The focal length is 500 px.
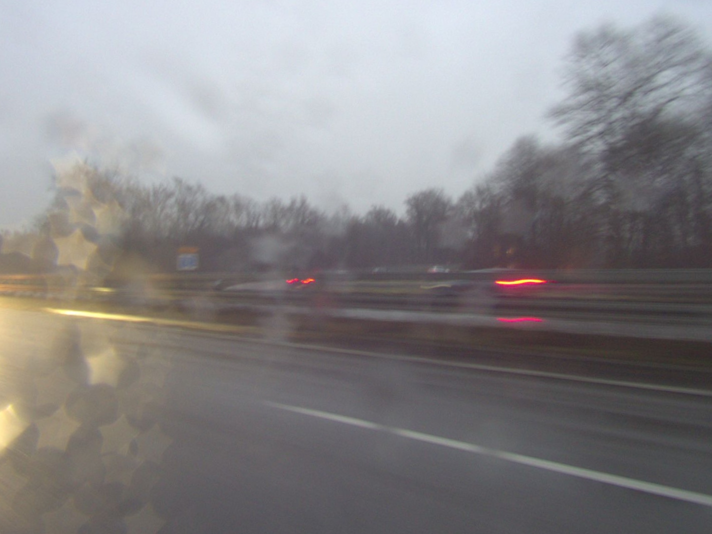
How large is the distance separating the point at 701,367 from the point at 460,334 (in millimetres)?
3564

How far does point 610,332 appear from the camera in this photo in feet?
31.7

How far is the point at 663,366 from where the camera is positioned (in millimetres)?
7530

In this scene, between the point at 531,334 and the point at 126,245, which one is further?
the point at 126,245

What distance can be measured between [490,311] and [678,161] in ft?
105

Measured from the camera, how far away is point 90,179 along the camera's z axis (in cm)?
6582

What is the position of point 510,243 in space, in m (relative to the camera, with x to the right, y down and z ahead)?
(2.83, -0.42, 9.62)

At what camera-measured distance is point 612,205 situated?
138 feet

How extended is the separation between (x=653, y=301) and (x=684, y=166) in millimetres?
31943

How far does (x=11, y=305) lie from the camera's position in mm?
21119

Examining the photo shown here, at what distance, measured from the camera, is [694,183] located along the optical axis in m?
35.5

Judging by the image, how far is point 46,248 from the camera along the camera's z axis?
66.0 metres

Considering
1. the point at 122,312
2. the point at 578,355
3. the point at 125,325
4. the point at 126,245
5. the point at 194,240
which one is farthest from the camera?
the point at 126,245

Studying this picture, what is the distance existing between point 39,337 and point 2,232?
30.6 ft

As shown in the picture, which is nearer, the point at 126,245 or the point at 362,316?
the point at 362,316

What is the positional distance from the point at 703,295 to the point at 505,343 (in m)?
2.89

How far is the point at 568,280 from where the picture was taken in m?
9.08

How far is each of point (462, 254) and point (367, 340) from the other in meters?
2.53

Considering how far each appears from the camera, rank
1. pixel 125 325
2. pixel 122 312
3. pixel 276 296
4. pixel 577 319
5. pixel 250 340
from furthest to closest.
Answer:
pixel 122 312 → pixel 125 325 → pixel 276 296 → pixel 250 340 → pixel 577 319

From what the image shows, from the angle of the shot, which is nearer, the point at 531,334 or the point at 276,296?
the point at 531,334

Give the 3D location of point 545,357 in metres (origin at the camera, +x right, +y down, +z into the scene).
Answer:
(2.99, 1.40, 8.34)

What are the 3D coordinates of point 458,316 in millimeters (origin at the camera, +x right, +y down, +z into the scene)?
(2044, 984, 10432)

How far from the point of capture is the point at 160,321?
1441 centimetres
